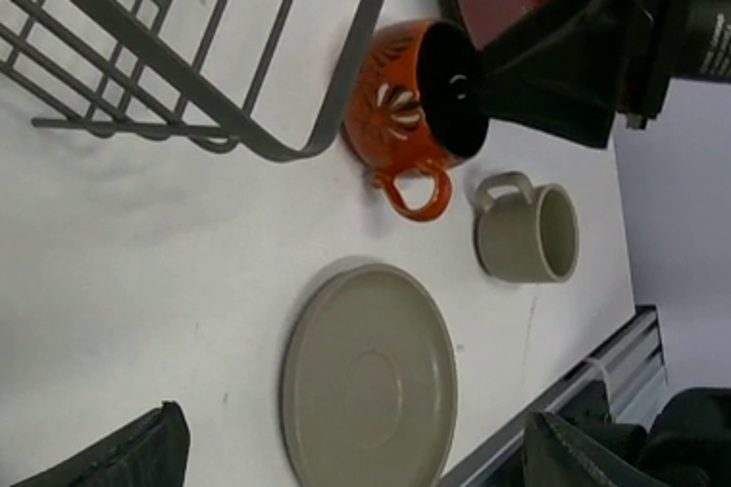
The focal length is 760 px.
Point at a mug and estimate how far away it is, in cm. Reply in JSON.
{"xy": [416, 122], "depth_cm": 37.6}
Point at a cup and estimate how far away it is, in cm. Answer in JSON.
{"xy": [528, 224], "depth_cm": 49.0}
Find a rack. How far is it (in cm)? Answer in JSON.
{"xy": [87, 2], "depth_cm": 16.8}
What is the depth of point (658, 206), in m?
0.789
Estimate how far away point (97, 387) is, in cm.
29.1
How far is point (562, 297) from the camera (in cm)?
63.9
